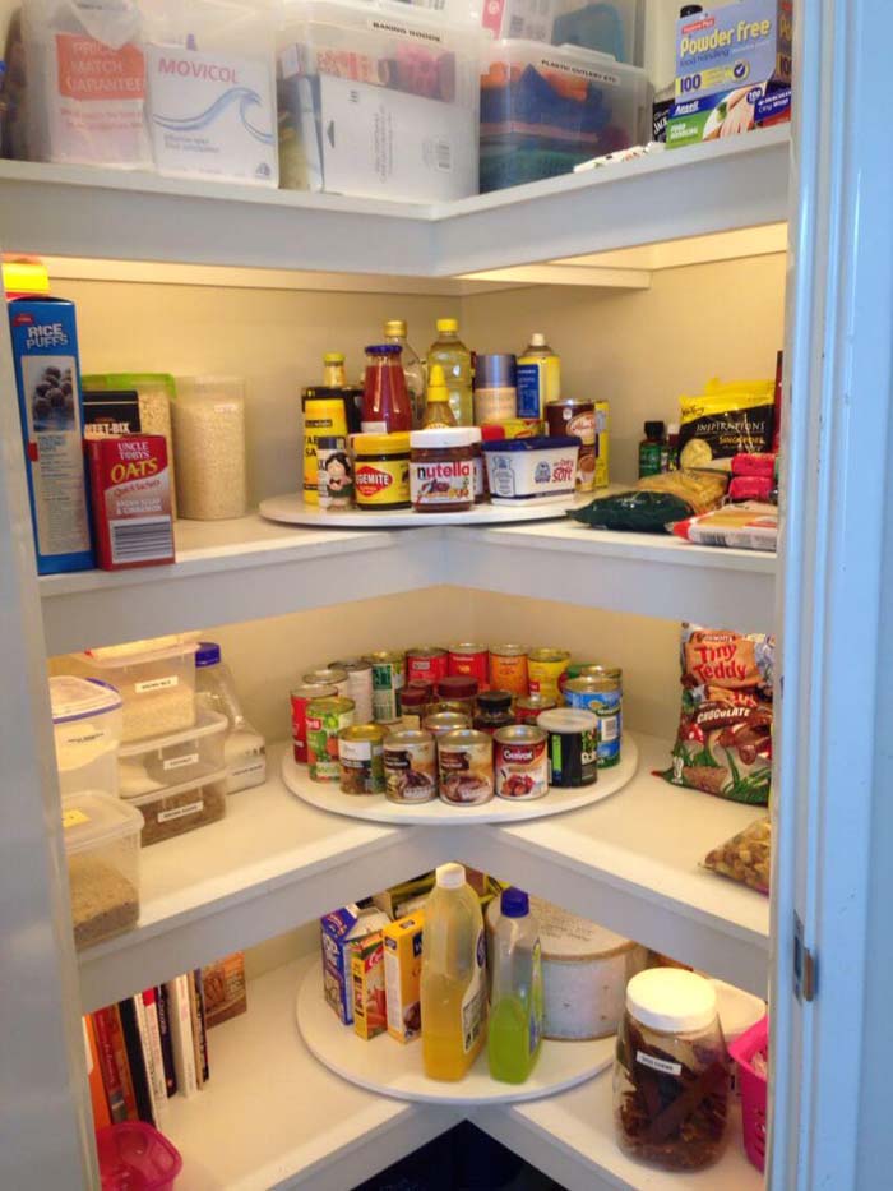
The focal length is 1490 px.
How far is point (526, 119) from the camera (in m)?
1.903
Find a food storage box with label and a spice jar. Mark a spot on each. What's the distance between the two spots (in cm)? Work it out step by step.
Food storage box with label: at (554, 110), depth ≈ 190.9 cm
Spice jar: at (670, 1072), depth ≈ 178.9 cm
Gap across the image ≈ 120.3 cm
Depth gap = 190.9 − 178.9 = 12.0 cm
Straight-line distance = √(gap across the image² + depth gap²) = √(120.3² + 12.0²) = 120.9 cm
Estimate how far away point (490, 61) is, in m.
1.899
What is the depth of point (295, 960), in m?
2.266
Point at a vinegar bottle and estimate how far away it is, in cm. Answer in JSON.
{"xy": [452, 977], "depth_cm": 193.8}
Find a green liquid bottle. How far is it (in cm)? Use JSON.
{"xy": [516, 991], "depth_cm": 195.0}
